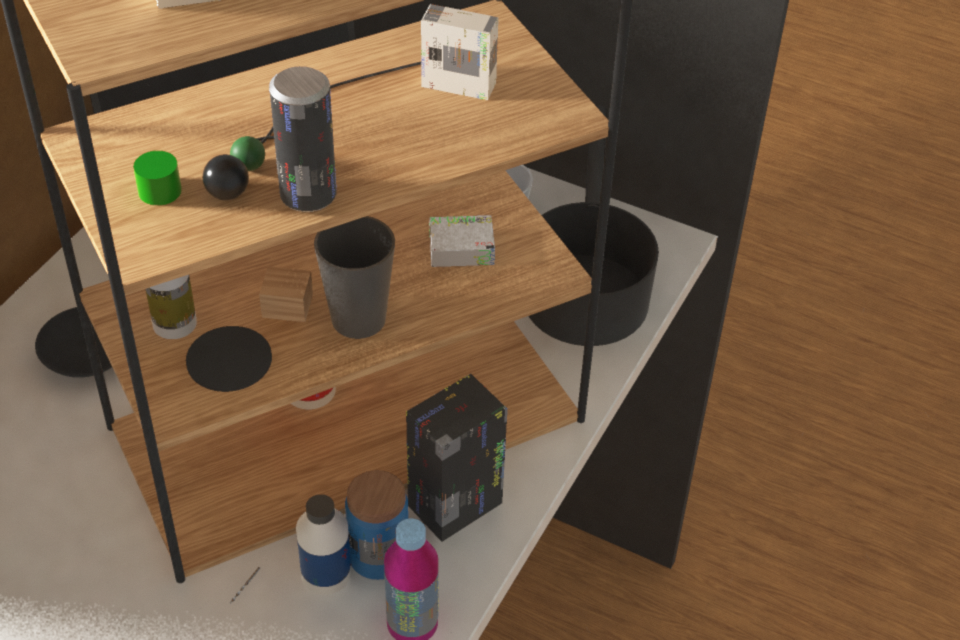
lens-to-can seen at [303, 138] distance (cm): 134
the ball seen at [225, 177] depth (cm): 138
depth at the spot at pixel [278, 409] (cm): 182
